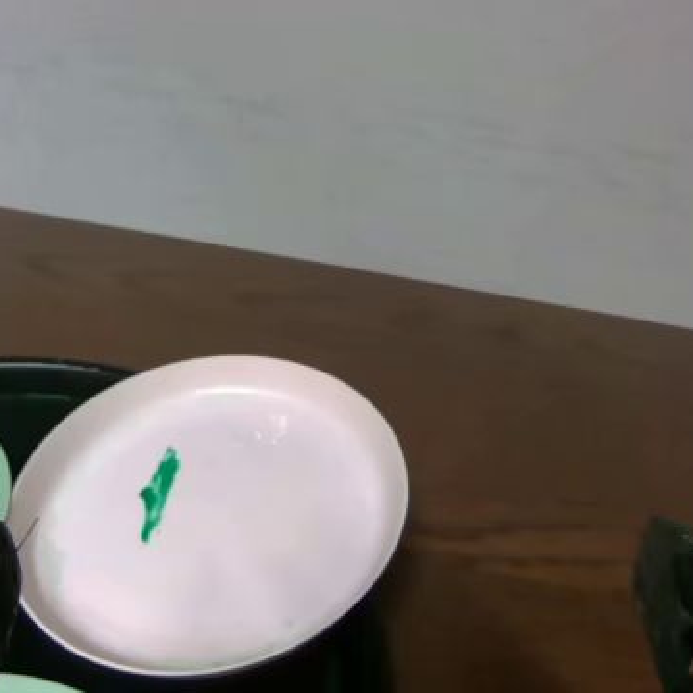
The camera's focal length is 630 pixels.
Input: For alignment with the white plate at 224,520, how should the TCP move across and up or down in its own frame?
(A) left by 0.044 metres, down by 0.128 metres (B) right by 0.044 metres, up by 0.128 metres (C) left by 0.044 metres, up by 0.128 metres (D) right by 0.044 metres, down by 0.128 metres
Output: A
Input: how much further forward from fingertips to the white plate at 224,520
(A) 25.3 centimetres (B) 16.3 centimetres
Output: B
